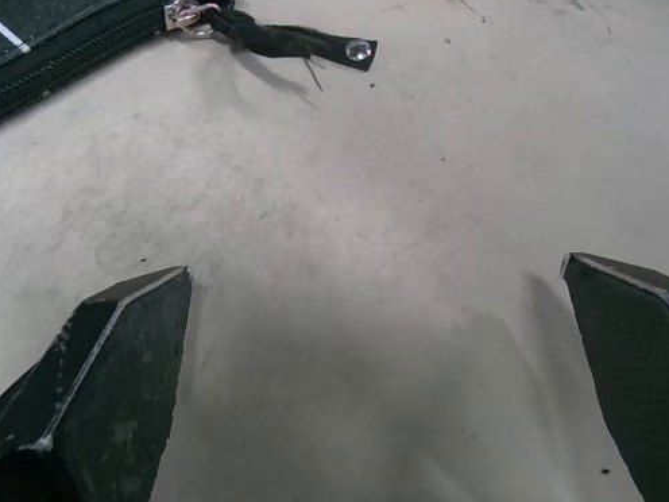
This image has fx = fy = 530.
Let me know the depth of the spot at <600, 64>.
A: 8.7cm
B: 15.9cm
B: 15.9cm

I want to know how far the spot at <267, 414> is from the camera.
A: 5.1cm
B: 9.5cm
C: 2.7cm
B: 9.5cm

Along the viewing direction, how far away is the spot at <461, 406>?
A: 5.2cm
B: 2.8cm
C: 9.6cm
C: 9.6cm

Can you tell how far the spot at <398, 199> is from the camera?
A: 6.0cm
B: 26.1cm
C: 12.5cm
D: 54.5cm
C: 12.5cm

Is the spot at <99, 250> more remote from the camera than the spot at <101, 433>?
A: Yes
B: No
A: Yes

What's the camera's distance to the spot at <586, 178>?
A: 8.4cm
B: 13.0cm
B: 13.0cm

